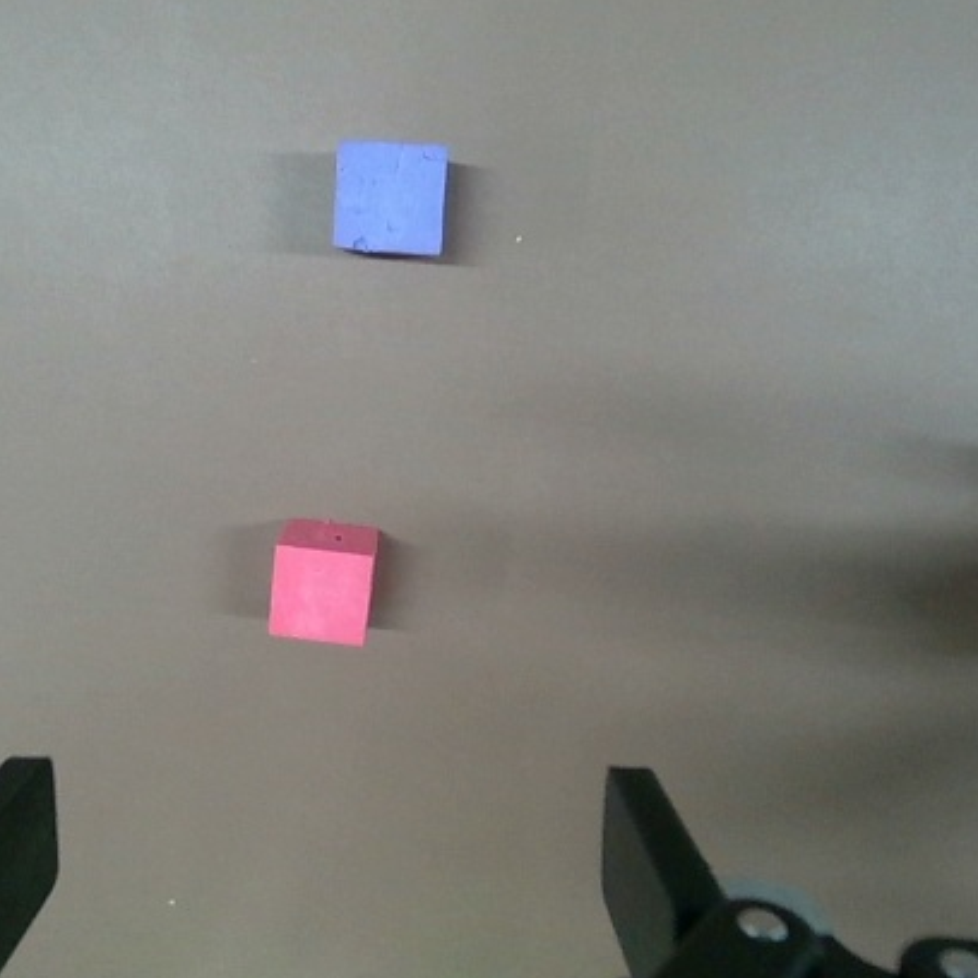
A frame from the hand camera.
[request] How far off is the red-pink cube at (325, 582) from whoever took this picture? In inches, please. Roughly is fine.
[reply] 22 inches
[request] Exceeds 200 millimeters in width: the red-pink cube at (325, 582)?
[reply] No
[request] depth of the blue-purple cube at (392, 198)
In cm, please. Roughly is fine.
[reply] 52 centimeters
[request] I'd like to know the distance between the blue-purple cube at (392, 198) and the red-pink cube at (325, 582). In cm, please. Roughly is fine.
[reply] 23 centimeters
